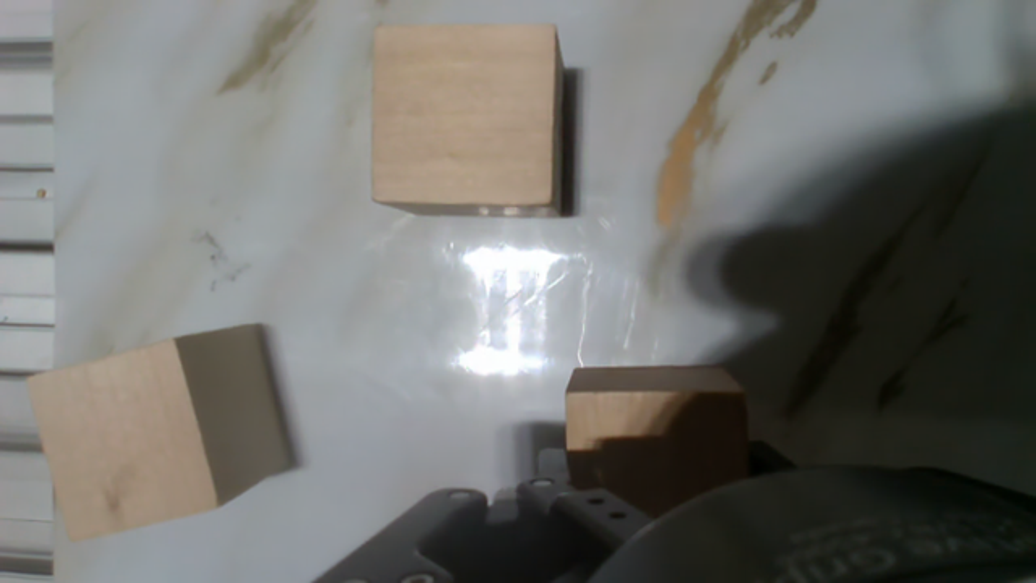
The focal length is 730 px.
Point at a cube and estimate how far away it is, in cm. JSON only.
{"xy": [656, 428], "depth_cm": 18.9}
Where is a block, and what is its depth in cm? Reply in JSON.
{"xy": [465, 138], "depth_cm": 19.9}
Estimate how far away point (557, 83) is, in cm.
20.5
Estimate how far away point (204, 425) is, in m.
0.21
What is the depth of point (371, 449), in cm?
25.4
